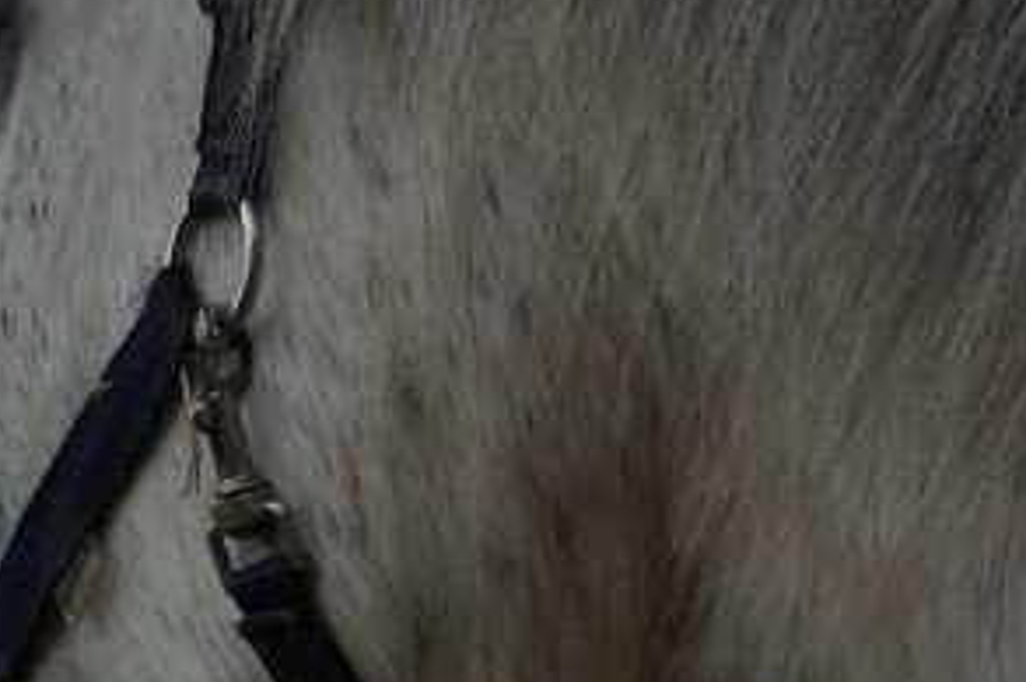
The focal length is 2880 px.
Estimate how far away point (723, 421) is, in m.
1.152
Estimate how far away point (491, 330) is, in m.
1.186
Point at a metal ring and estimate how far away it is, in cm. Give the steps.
Pixel: (246, 257)
Endpoints: (208, 208), (246, 316)
Size in the image = √((246 − 208)² + (316 − 208)²) = 114 px
Physical size ≈ 5.0 cm
Depth = focal length × physical size ÷ size in the image = 2880 × 5.0 ÷ 114 = 126.3 cm
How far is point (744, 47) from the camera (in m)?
1.111
